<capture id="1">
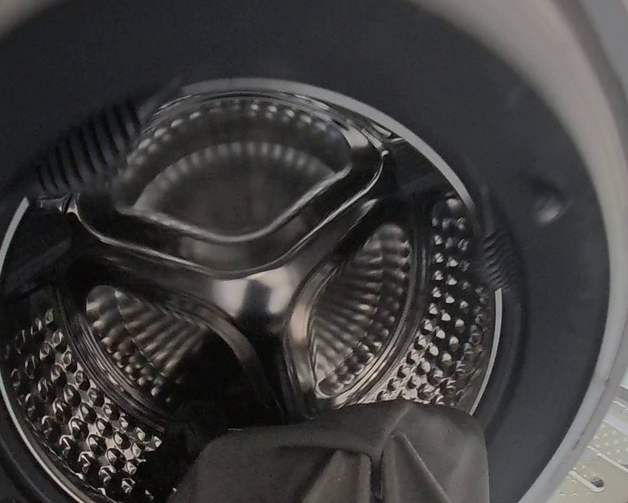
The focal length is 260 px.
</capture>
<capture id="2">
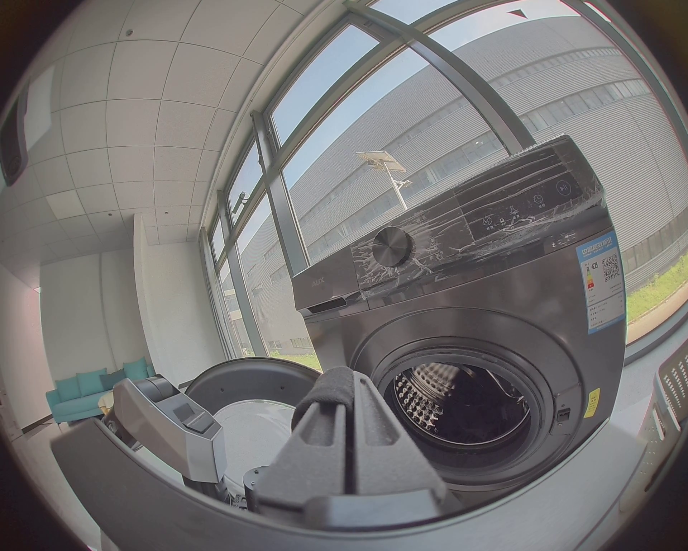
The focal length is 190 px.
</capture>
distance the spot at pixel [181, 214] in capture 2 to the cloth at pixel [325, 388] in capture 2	389.1 centimeters
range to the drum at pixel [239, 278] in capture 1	28.8 centimeters
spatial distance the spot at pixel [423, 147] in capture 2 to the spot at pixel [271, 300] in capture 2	189.2 centimeters
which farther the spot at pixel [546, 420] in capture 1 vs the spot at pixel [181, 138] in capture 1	the spot at pixel [181, 138] in capture 1
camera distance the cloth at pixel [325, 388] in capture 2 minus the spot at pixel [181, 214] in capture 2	-242.5 centimeters
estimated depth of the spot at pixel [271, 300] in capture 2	192.6 centimeters
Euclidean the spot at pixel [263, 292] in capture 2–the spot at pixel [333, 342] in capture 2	187.2 centimeters
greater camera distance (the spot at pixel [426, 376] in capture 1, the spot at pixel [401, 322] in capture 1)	the spot at pixel [401, 322] in capture 1
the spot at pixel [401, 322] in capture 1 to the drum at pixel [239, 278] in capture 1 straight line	26.1 centimeters
